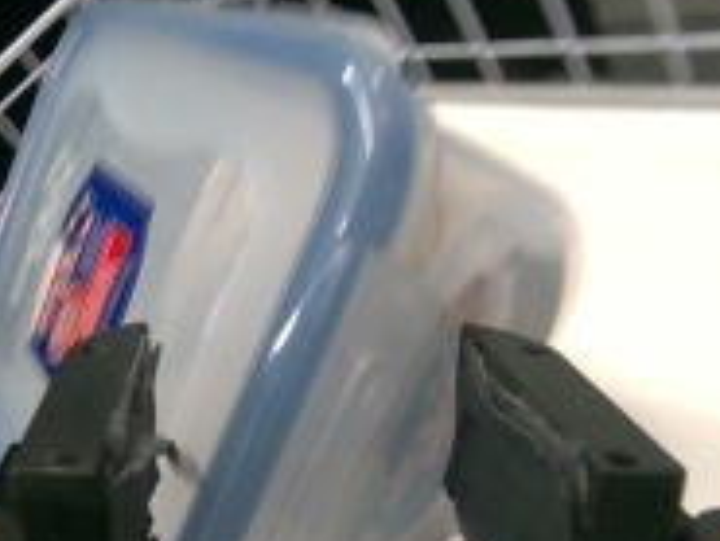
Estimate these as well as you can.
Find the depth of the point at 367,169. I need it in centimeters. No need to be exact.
10 cm from the camera.

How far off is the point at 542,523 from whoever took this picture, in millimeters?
81 mm, roughly.

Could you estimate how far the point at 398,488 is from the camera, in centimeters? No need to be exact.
About 14 cm.

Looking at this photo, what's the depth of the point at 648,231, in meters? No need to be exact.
Roughly 0.43 m from the viewpoint.

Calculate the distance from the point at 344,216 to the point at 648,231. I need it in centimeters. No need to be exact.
approx 36 cm

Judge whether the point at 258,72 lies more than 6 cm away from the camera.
Yes

